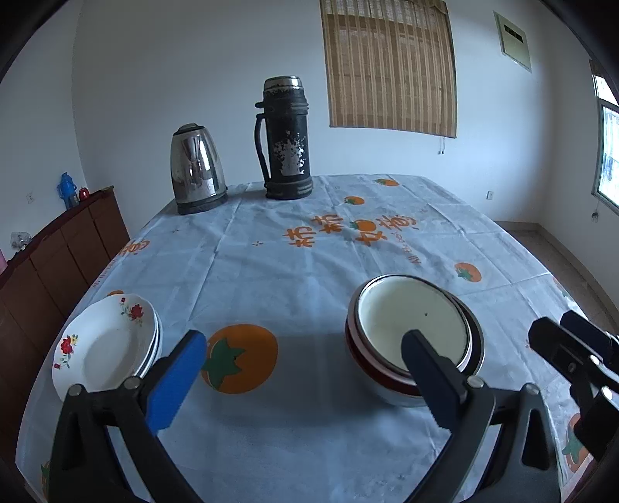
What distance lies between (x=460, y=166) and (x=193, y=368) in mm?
2479

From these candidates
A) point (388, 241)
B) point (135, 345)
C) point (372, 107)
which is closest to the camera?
point (135, 345)

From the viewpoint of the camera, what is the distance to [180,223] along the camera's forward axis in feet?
1.801

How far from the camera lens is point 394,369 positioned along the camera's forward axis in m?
0.139

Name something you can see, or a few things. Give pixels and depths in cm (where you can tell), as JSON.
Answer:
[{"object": "steel kettle", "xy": [197, 170], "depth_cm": 56.1}, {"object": "table", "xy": [271, 267], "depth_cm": 36.7}, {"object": "brown cabinet", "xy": [58, 252]}, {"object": "tall black thermos", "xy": [286, 139], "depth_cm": 52.5}]

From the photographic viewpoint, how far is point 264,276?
1.140 ft

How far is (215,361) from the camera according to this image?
0.755 ft

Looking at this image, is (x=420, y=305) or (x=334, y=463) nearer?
(x=334, y=463)

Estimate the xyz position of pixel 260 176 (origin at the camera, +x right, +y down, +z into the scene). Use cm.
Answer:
(-34.2, -72.2, 182.1)

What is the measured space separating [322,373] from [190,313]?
7.51 inches

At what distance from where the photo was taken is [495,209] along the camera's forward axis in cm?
196.7

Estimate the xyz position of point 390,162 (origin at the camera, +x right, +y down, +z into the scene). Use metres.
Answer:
(0.752, -0.869, 1.779)

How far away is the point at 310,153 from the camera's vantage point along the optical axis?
1.745 m

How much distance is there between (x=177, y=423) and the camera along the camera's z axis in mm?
166

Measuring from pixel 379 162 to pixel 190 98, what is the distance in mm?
1663

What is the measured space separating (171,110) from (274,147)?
1.656 m

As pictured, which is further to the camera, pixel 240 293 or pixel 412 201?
pixel 412 201

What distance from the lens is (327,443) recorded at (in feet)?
0.511
